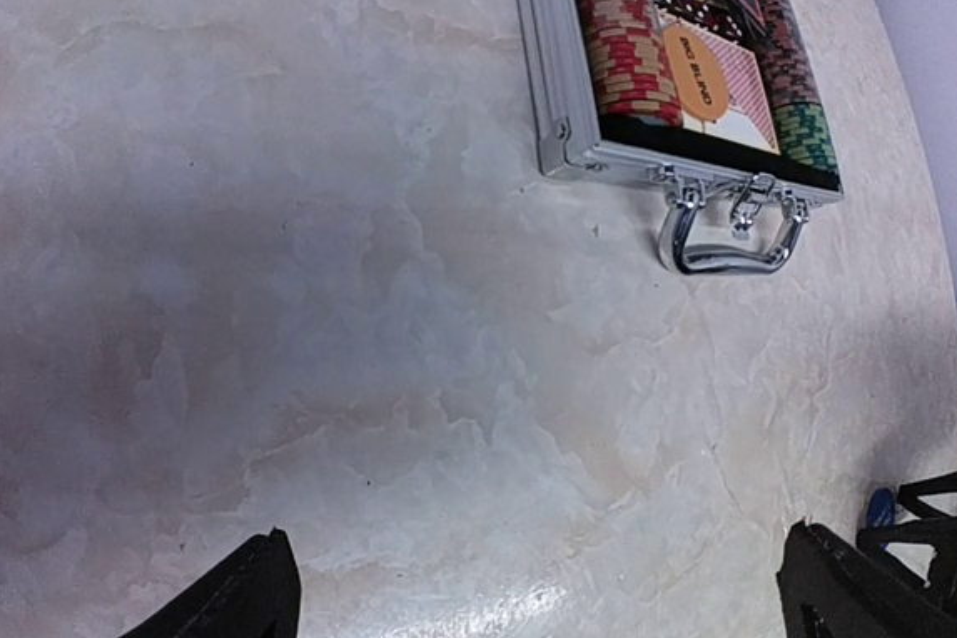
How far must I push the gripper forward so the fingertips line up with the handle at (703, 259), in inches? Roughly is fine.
7
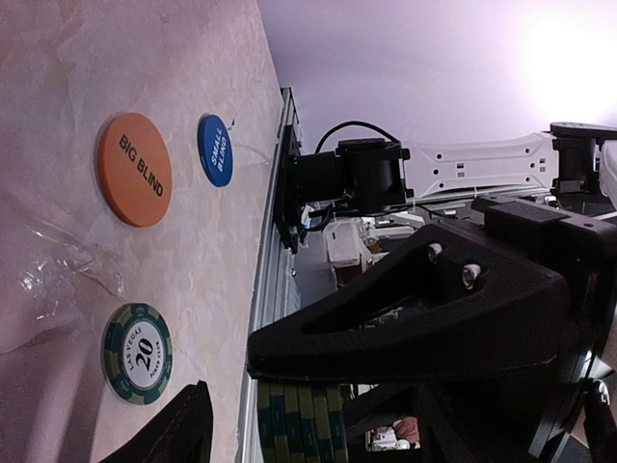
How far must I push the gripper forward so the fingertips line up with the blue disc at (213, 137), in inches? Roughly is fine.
6
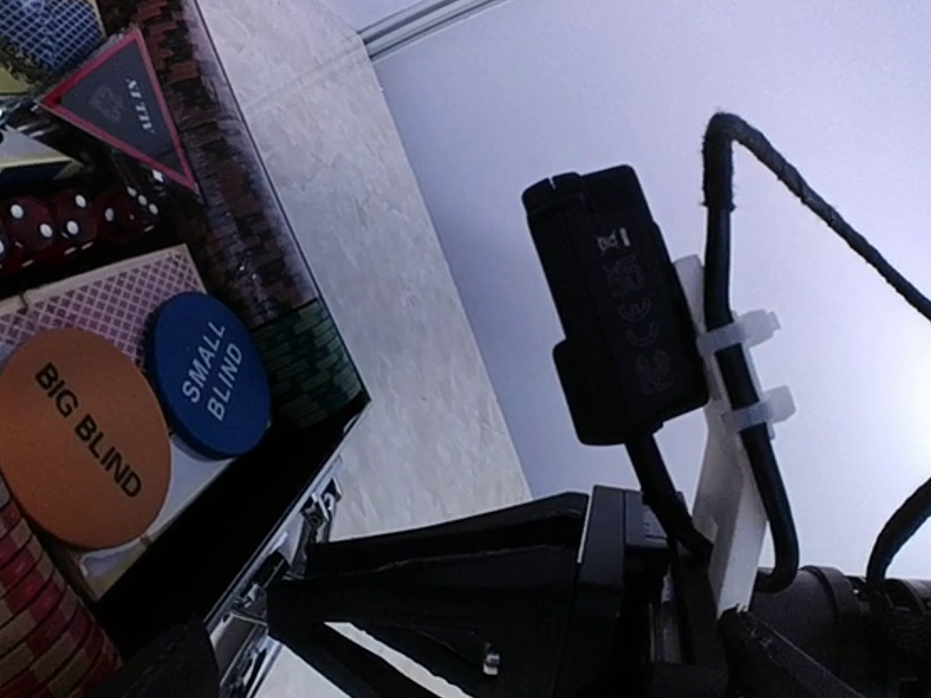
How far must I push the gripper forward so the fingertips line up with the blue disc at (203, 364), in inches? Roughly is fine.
3
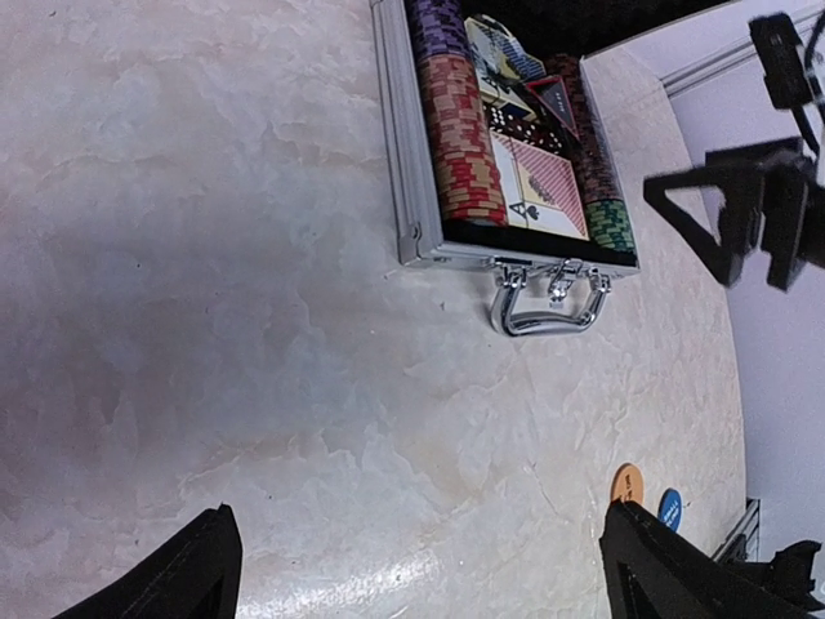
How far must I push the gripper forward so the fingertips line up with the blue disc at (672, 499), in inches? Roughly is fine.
7
